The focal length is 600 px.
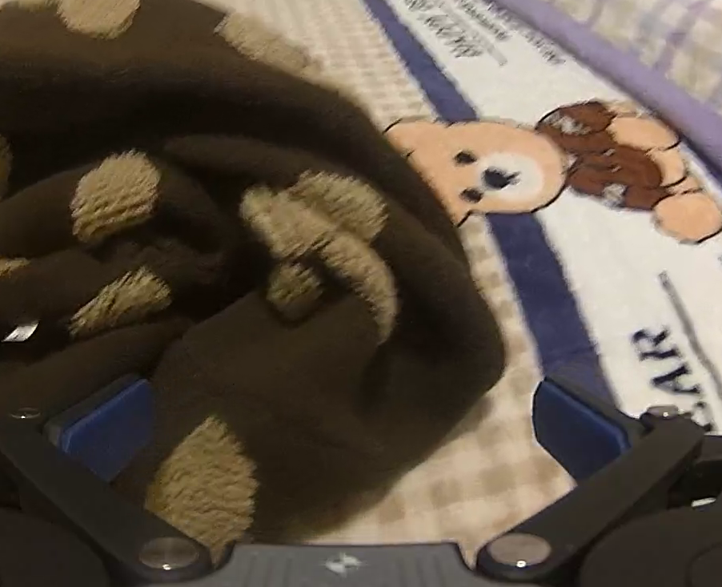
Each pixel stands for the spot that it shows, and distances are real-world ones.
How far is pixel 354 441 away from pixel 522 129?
0.293 meters

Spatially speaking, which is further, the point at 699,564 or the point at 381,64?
the point at 381,64

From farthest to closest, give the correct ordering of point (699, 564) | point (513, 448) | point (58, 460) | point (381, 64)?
1. point (381, 64)
2. point (513, 448)
3. point (58, 460)
4. point (699, 564)

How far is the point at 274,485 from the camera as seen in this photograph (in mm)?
181

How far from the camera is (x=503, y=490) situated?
219mm

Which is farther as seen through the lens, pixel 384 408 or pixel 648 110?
pixel 648 110

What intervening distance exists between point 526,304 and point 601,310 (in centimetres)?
4.0

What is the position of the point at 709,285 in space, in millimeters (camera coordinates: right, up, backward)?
(198, 0, -298)

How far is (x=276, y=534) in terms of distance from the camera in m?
0.187

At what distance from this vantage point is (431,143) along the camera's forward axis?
388mm

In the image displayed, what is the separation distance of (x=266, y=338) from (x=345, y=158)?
6.5 cm

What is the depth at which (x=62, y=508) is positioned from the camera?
63 millimetres

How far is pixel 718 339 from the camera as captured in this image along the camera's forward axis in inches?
10.60

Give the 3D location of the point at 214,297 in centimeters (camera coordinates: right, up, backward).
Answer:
(-4.9, -0.2, -19.7)

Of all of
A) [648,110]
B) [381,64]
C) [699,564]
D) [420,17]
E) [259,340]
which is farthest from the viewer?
[420,17]

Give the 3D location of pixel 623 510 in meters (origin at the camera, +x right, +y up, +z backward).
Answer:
(0.033, -0.028, -0.066)

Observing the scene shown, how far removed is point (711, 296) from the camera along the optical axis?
0.957ft

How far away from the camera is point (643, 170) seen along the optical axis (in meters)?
0.376

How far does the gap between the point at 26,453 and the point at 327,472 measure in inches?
5.00

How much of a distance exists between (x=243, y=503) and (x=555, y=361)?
15.9 cm

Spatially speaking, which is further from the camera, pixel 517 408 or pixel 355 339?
pixel 517 408

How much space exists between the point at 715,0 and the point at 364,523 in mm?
487

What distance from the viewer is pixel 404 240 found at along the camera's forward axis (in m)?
0.194
